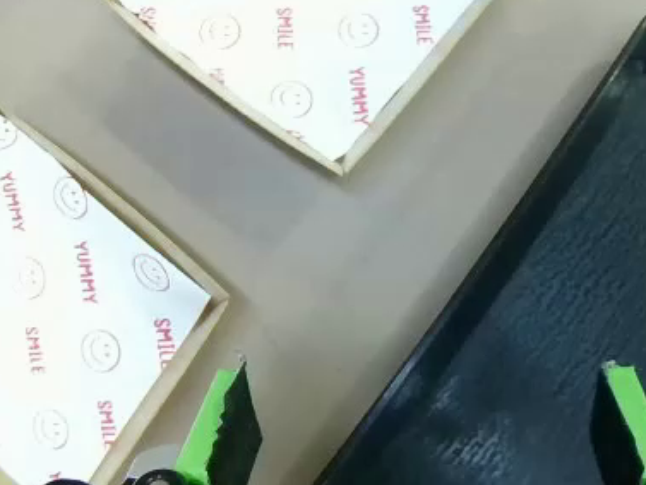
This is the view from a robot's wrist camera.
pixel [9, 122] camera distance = 0.231 m
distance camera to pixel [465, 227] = 0.253 m
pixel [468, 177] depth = 0.255 m
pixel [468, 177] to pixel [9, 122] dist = 0.194 m
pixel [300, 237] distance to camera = 0.253 m
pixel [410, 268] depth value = 0.252 m
